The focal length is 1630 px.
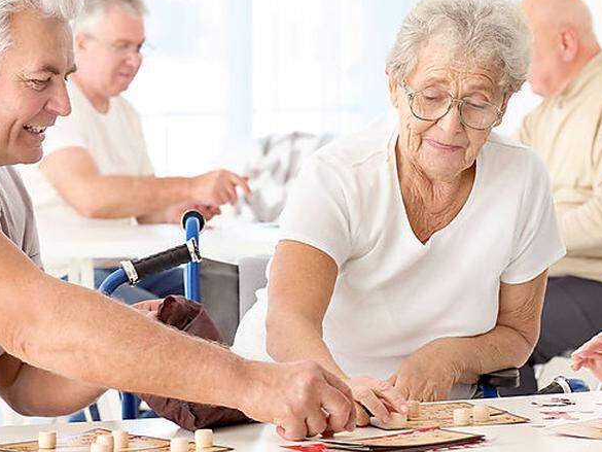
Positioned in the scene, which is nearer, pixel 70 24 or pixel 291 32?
pixel 70 24

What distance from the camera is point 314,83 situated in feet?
23.3

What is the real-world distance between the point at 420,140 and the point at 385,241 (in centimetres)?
18

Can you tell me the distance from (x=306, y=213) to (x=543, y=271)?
1.40 feet

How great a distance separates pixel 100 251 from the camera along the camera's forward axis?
412cm

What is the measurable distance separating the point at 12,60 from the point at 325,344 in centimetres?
68

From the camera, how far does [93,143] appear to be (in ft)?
15.3

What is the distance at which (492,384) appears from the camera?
2.61 meters

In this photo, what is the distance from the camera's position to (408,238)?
2643 millimetres

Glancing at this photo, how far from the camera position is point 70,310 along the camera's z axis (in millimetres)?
1943

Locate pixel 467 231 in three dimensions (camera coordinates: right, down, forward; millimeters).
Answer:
(274, 8, 2665)

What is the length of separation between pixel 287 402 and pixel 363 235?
729mm

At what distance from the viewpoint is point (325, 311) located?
2.59 m

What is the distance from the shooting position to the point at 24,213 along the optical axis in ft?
7.92

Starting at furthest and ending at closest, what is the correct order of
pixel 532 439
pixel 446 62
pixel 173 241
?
pixel 173 241 > pixel 446 62 > pixel 532 439

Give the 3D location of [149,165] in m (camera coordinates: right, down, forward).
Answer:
(-0.46, -0.19, 5.00)

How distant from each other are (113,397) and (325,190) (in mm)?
1970

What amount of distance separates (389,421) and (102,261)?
230 centimetres

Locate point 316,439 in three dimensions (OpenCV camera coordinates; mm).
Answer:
(19, 259, 1982)

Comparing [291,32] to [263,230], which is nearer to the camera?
[263,230]

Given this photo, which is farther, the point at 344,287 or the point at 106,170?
the point at 106,170

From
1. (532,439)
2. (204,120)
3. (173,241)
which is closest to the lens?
(532,439)

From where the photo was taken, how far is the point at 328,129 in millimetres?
7108
